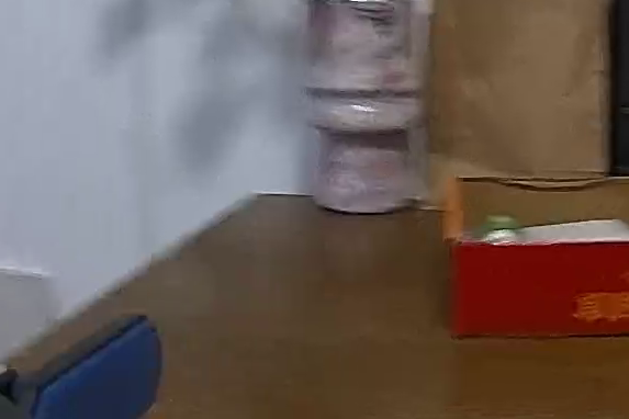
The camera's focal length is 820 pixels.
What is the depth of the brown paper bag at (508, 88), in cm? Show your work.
Actual size ~ 20.4 cm
Edge pixels: (428, 88), (606, 88)
Apparent size = 606 - 428 = 178 px
Depth = focal length * actual size / apparent size = 820 * 20.4 / 178 = 94.0 cm
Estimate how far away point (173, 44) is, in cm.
103.5
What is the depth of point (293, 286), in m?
0.658
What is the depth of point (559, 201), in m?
0.762
